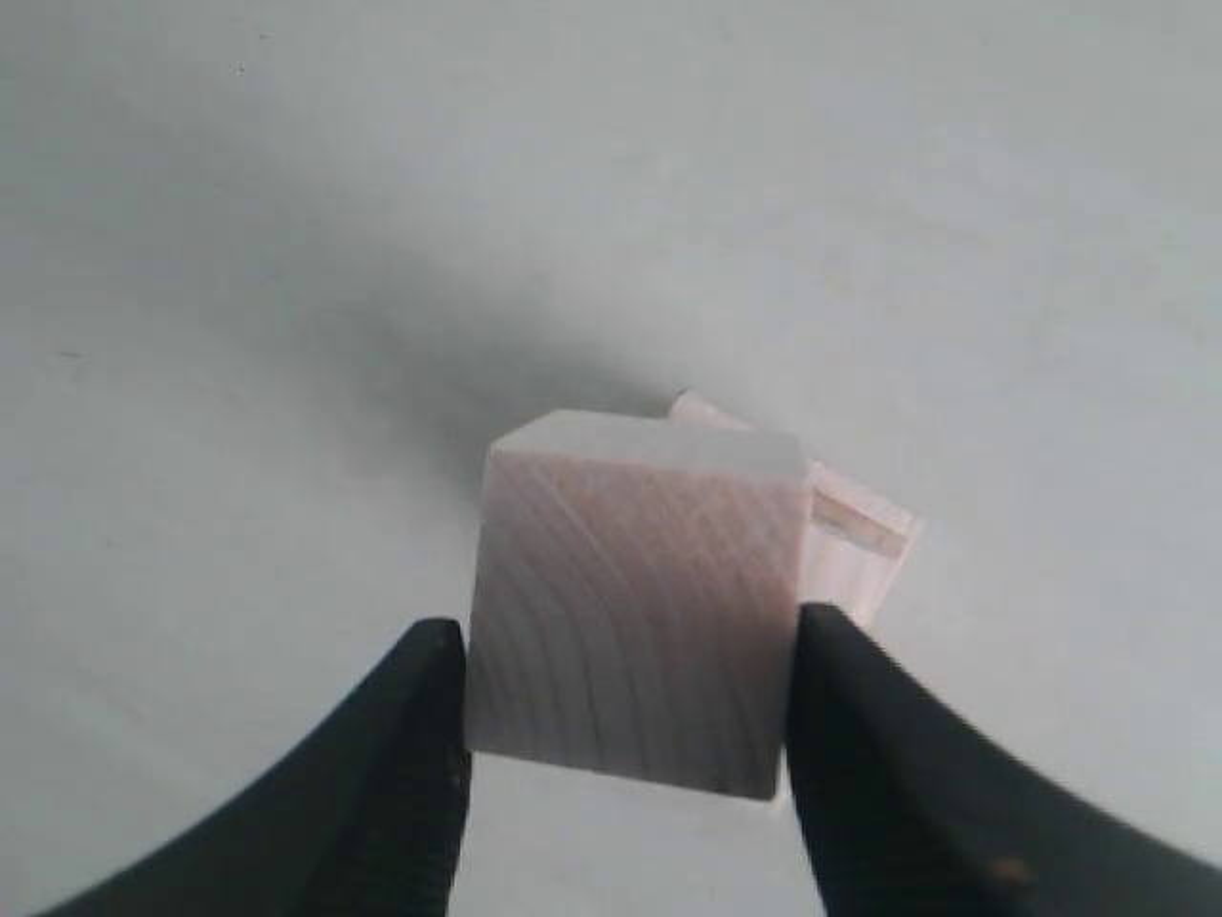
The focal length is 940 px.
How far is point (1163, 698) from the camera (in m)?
0.327
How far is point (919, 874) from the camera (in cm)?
7.4
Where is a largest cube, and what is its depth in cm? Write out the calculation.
Location: (634, 612)
Opposite edges: (476, 581), (796, 619)
Span in pixels = √((796 − 476)² + (619 − 581)²) = 322 px
Real span ≈ 3.9 cm
Distance = focal length × real span / span in pixels = 940 × 3.9 / 322 = 11.4 cm
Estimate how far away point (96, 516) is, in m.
0.395
